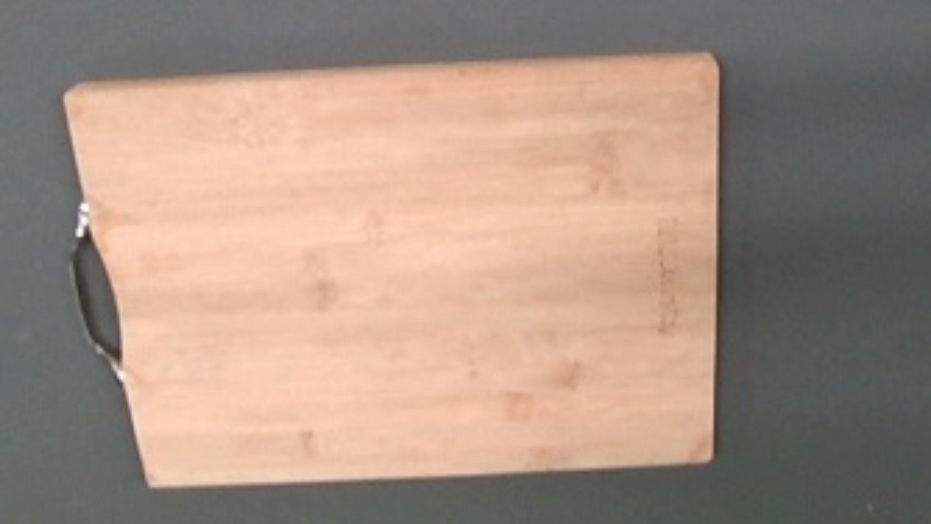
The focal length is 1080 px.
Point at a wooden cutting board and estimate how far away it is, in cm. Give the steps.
Location: (433, 271)
Edges: (113, 286), (714, 257)
Span in pixels = √((714 - 113)² + (286 - 257)²) = 602 px
Physical span ≈ 32.3 cm
Depth = focal length × physical span / span in pixels = 1080 × 32.3 / 602 = 57.9 cm
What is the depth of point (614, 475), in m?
0.640
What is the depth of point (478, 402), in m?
0.609
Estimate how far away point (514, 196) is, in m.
0.564
